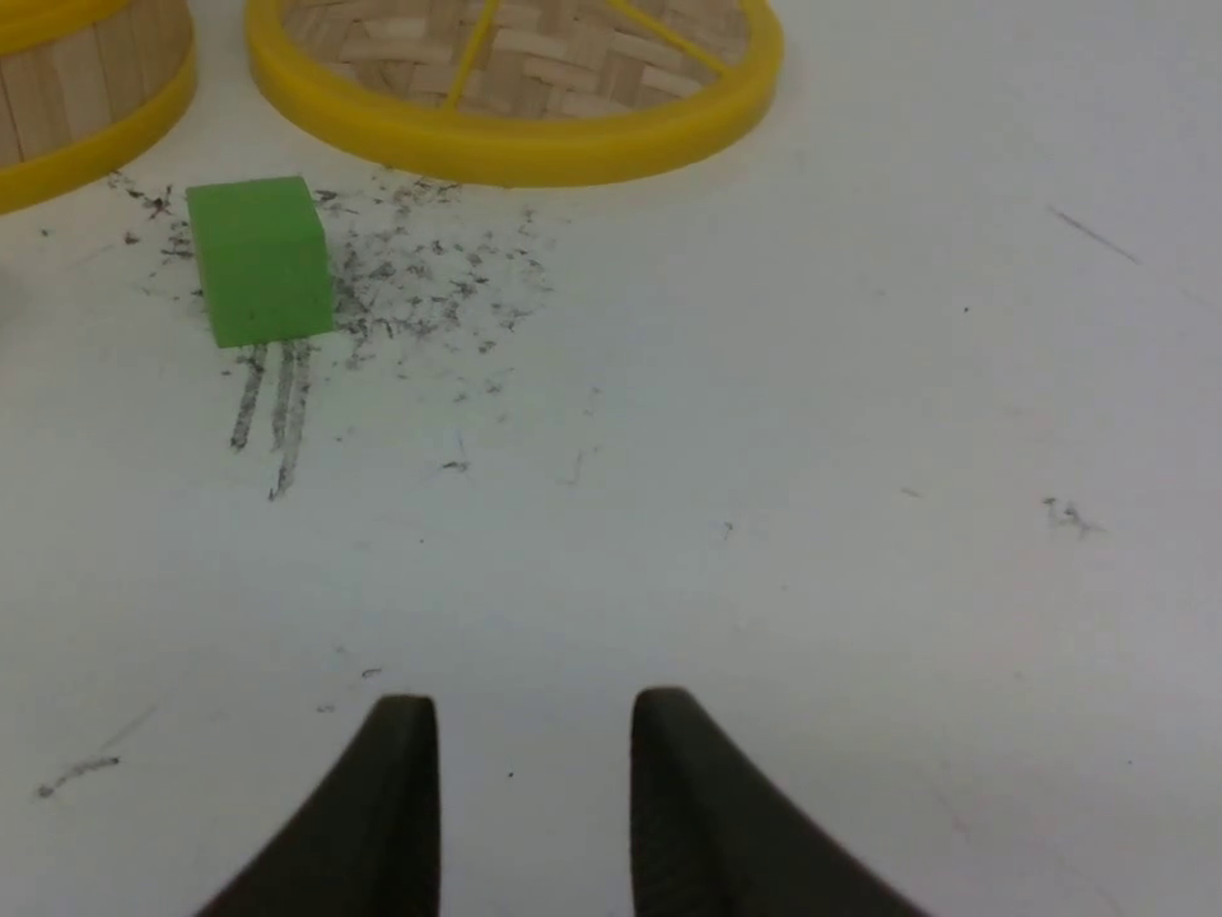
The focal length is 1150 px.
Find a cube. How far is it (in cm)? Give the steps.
Location: (256, 227)
Edges: (250, 181), (272, 340)
Size in pixels = sqrt((272 - 250)^2 + (340 - 181)^2) = 161 px
True size ≈ 4.7 cm
Depth = focal length * true size / size in pixels = 1150 * 4.7 / 161 = 33.6 cm
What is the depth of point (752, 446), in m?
0.321
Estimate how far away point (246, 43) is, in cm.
49.1
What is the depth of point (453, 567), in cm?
28.4
